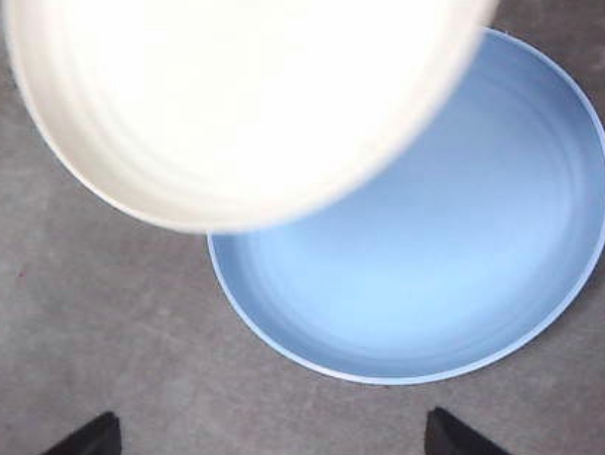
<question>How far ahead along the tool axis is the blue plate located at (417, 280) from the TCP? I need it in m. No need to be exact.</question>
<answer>0.20</answer>
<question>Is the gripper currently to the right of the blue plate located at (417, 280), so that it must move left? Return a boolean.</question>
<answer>False</answer>
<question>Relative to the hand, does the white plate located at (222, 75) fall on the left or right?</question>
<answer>left</answer>
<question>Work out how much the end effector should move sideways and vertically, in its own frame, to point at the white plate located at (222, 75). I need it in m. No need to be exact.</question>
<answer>0.02 to the left and 0.05 up</answer>
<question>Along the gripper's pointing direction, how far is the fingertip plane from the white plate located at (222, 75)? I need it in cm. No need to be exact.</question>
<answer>19</answer>
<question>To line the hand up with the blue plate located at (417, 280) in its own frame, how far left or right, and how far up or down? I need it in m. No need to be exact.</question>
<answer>0.07 to the right and 0.05 down</answer>
